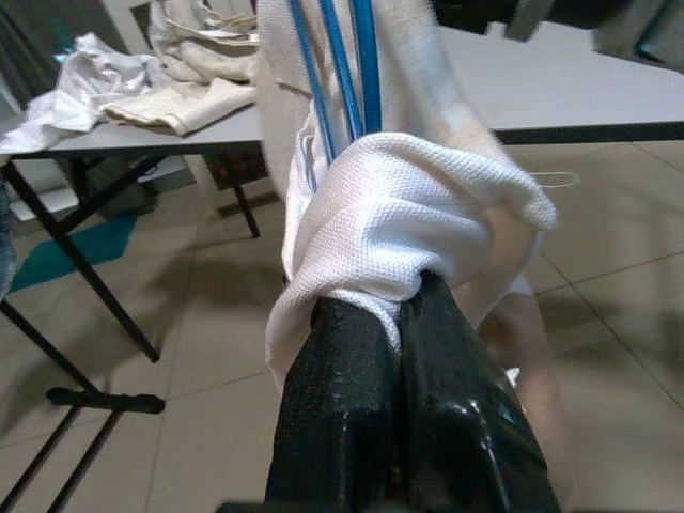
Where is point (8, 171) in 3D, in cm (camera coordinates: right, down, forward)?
(-61.0, -16.2, 77.5)

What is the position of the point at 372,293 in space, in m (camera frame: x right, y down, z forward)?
(0.004, 0.005, 0.070)

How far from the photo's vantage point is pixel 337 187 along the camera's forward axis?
0.275 ft

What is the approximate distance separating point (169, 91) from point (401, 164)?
716 millimetres

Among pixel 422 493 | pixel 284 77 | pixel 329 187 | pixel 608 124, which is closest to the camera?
pixel 422 493

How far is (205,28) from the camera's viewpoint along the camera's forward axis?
2.383 feet

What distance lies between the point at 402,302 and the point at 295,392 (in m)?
0.023

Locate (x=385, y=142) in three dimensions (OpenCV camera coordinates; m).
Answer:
(0.007, -0.022, 0.079)

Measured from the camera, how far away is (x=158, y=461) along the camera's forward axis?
0.980 m

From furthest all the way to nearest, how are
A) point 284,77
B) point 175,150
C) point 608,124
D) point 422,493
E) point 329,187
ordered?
1. point 175,150
2. point 608,124
3. point 284,77
4. point 329,187
5. point 422,493

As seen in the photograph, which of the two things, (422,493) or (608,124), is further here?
(608,124)

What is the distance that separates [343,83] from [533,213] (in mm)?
66

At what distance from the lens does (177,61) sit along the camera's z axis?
0.696 metres

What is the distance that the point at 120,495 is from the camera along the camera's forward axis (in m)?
0.935

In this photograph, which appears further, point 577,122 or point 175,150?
point 175,150

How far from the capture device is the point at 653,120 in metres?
0.332

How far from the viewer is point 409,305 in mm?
71

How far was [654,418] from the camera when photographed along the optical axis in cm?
82.2

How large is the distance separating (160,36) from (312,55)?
685 mm

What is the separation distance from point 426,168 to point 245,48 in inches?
27.30

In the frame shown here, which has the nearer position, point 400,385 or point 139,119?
point 400,385

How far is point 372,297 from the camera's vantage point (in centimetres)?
7.0

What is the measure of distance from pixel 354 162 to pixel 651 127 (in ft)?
1.173
